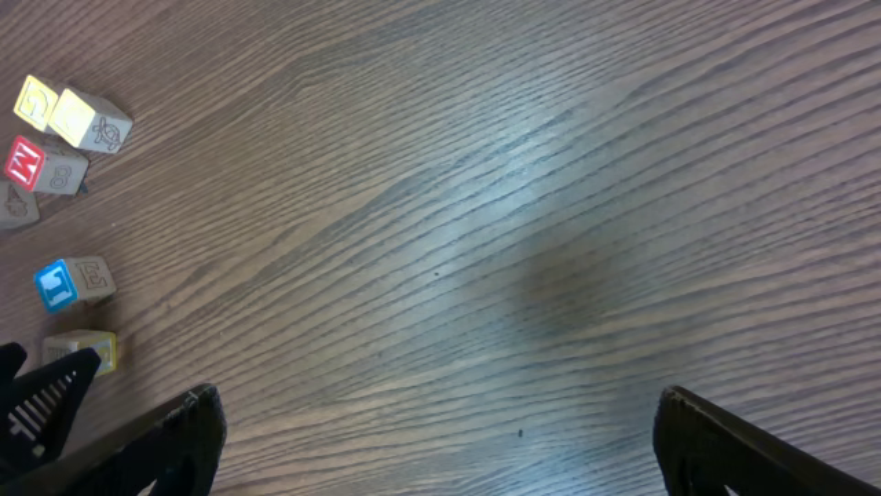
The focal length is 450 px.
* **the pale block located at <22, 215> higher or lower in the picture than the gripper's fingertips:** higher
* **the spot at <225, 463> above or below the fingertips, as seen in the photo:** below
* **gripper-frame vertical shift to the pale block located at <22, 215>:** down 4.7 centimetres
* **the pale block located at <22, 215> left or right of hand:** left
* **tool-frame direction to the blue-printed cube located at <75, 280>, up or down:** down
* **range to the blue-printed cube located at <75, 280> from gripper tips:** 33.0 centimetres
